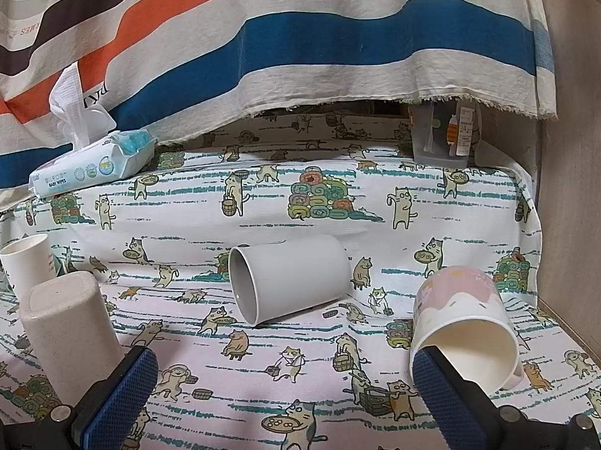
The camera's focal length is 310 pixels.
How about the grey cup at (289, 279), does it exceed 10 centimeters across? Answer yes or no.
No.
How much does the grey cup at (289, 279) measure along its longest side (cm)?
Estimated 13.2 centimeters.
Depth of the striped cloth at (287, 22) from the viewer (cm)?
Somewhere near 25.0 centimeters.
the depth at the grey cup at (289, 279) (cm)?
That's 28.5 centimeters.
